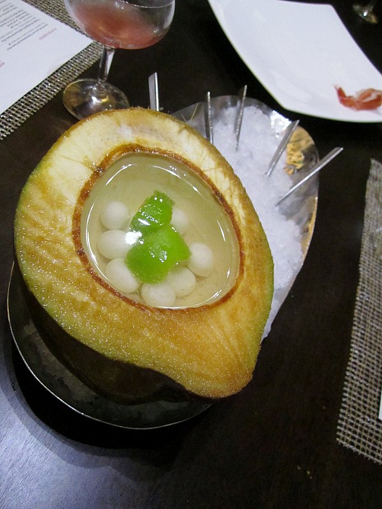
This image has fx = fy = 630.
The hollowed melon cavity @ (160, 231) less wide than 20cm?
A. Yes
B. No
A
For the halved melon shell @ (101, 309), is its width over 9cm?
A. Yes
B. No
A
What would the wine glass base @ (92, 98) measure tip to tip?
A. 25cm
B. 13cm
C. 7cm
C
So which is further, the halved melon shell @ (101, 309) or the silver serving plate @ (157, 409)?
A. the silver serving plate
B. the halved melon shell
A
